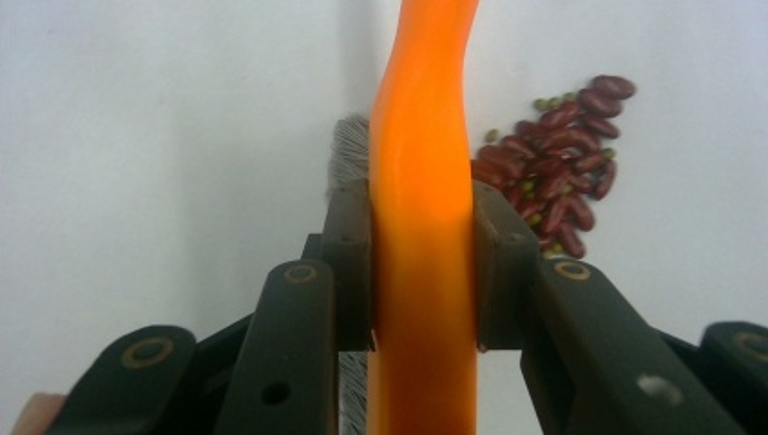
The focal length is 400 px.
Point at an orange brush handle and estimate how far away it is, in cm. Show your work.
Location: (422, 370)
Edge pixels: (374, 217), (471, 217)
Size in the image = 471 - 374 = 97 px
True size: about 2.0 cm
Distance = focal length * true size / size in the image = 400 * 2.0 / 97 = 8.2 cm
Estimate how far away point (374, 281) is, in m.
0.083
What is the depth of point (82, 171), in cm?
14.8
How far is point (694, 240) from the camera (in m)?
0.148
